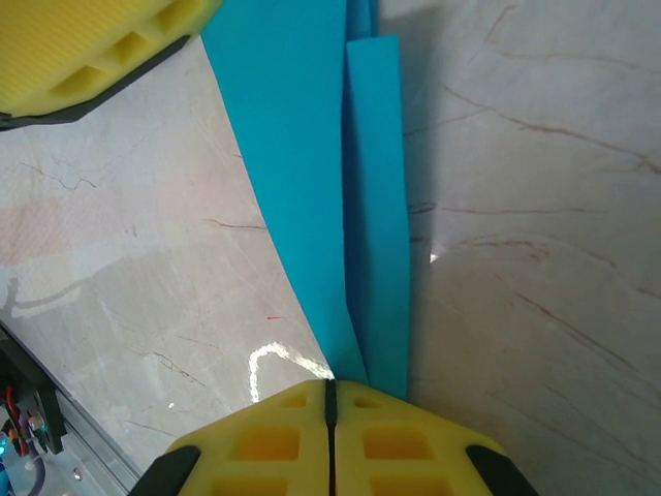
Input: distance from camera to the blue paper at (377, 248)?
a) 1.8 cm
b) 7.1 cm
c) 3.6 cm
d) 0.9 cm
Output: b
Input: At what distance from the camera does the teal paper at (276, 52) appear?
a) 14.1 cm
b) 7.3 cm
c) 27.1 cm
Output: b
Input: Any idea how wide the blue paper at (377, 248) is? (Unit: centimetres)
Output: 1.1 cm
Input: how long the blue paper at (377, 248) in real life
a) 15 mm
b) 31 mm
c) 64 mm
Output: c
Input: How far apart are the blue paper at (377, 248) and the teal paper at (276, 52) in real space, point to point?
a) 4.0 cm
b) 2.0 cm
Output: a
